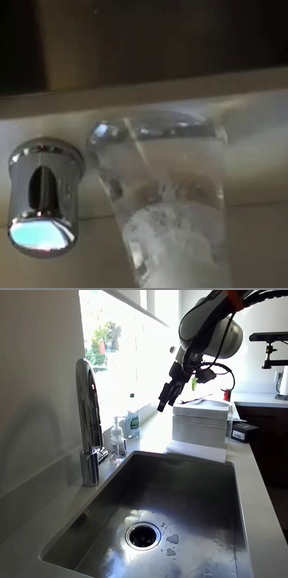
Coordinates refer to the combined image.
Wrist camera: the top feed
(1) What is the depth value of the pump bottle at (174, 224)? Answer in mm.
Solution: In camera coordinates, the pump bottle at (174, 224) has a depth of 368 mm.
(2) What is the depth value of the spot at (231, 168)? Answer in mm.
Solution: In camera coordinates, the spot at (231, 168) has a depth of 470 mm.
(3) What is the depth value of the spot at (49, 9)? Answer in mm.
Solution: In camera coordinates, the spot at (49, 9) has a depth of 508 mm.
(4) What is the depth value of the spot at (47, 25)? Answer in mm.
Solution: In camera coordinates, the spot at (47, 25) has a depth of 494 mm.
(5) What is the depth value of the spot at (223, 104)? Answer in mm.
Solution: In camera coordinates, the spot at (223, 104) has a depth of 432 mm.
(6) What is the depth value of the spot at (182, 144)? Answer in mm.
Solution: In camera coordinates, the spot at (182, 144) has a depth of 422 mm.
